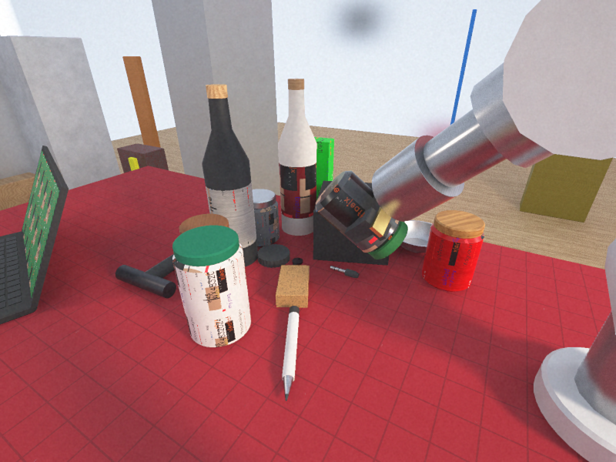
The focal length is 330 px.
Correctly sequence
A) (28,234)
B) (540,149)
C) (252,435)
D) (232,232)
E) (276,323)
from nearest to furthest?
(540,149)
(252,435)
(232,232)
(276,323)
(28,234)

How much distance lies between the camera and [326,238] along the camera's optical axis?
0.590m

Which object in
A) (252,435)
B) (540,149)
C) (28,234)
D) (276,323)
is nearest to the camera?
(540,149)

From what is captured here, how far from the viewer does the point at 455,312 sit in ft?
1.609

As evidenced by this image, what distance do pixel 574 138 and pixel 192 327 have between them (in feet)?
1.388

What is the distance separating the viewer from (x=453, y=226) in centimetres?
48.6

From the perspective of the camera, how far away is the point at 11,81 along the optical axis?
1593mm

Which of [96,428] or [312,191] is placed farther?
[312,191]

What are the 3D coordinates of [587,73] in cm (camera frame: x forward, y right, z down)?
(18.3, 15.6, -8.8)

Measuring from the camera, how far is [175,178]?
1025 millimetres

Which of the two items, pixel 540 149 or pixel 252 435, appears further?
pixel 252 435

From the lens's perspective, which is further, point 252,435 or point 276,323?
point 276,323

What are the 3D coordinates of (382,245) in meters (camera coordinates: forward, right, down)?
(0.405, 0.092, 0.018)

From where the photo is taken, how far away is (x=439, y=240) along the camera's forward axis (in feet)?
1.646

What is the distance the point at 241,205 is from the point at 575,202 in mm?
2680

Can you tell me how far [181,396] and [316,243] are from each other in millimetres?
322

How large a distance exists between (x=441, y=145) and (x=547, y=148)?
0.095 meters

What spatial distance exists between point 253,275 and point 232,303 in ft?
0.552

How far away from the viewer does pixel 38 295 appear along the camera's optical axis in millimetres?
488

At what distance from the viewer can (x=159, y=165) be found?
256.9cm

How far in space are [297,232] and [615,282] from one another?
0.505 metres

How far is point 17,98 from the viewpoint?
1.636m

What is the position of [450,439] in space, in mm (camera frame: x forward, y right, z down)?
(330, 143, 209)
